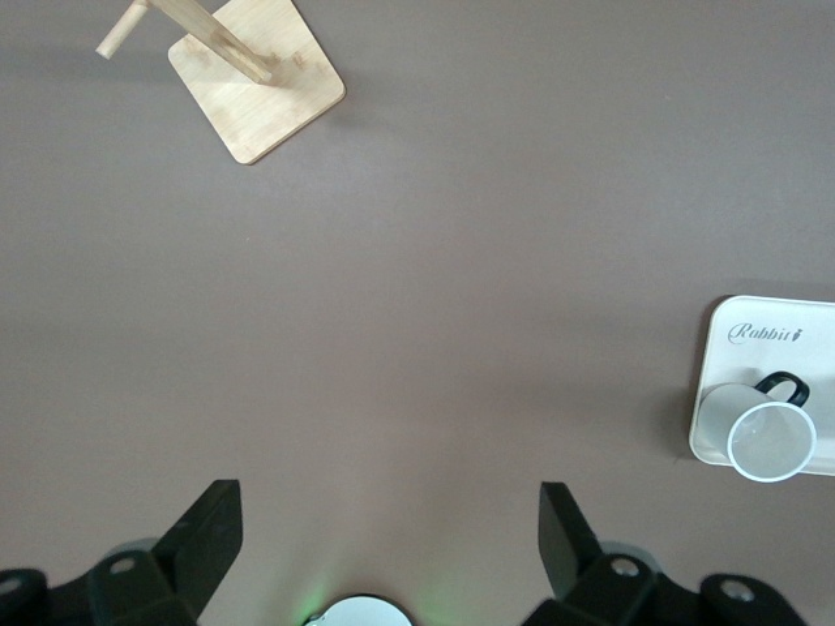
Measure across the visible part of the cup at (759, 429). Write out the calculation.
Actual size ≈ 10.9 cm
Edge pixels: (749, 386), (771, 481)
Size in pixels = √((771 - 749)² + (481 - 386)²) = 98 px
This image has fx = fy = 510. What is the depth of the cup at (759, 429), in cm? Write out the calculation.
Depth = focal length · actual size / size in pixels = 510 · 10.9 / 98 = 56.7 cm
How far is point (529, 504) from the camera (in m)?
0.68
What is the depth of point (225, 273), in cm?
65.0
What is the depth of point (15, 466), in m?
0.71
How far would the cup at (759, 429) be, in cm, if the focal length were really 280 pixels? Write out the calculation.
Depth = focal length · actual size / size in pixels = 280 · 10.9 / 98 = 31.1 cm
